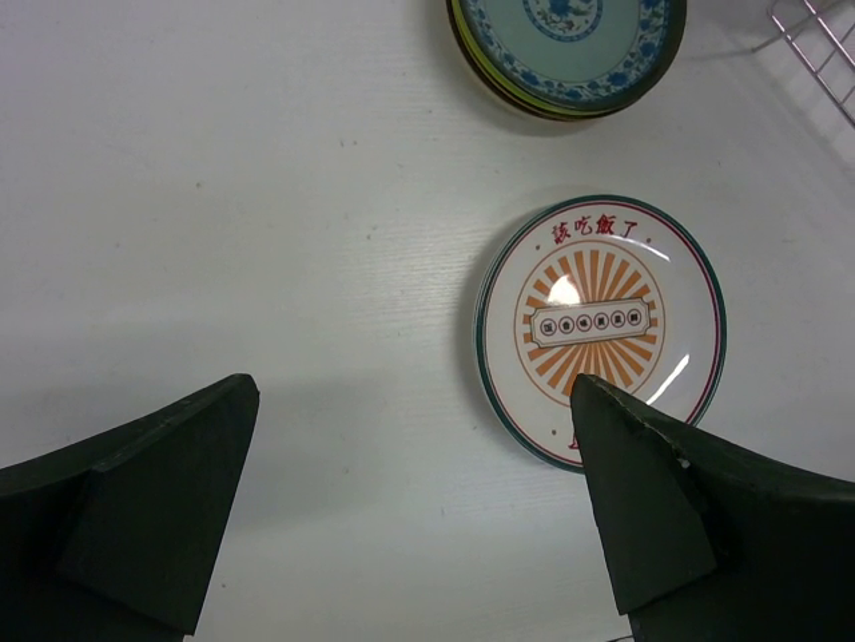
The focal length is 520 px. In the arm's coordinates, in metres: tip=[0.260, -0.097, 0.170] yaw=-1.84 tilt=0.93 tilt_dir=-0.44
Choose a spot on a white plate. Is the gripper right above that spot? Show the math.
White plate: at (604, 290)
Going straight down, the gripper lands at: (358, 362)
Gap right in the picture: about 0.161 m
Gap up in the picture: about 0.045 m
Picture right, in the arm's axes = (cos(yaw), sin(yaw)) = (cos(-1.84), sin(-1.84)) = (-0.266, -0.964)
Picture up, in the arm's axes = (-sin(yaw), cos(yaw)) = (0.964, -0.266)
Move = gap right * picture right + gap up * picture up = 0.161 * (-0.266, -0.964) + 0.045 * (0.964, -0.266) = (0.001, -0.167) m
New position = tip + move = (0.260, -0.097) + (0.001, -0.167) = (0.261, -0.264) m
Length of the move = sqrt(0.001^2 + (-0.167)^2) = 0.167 m
Lined up (within 0.02 m)? 0.167 >= 0.02, so no
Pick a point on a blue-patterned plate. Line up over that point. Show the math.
Blue-patterned plate: at (580, 54)
Going straight down, the gripper lands at: (358, 362)
Gap right in the picture: about 0.132 m
Gap up in the picture: about 0.189 m
Picture right, in the arm's axes = (cos(yaw), sin(yaw)) = (cos(-1.84), sin(-1.84)) = (-0.266, -0.964)
Picture up, in the arm's axes = (-sin(yaw), cos(yaw)) = (0.964, -0.266)
Move = gap right * picture right + gap up * picture up = 0.132 * (-0.266, -0.964) + 0.189 * (0.964, -0.266) = (0.147, -0.178) m
New position = tip + move = (0.260, -0.097) + (0.147, -0.178) = (0.407, -0.275) m
Length of the move = sqrt(0.147^2 + (-0.178)^2) = 0.231 m
Lined up before moving (within 0.02 m)? 0.231 >= 0.02, so no
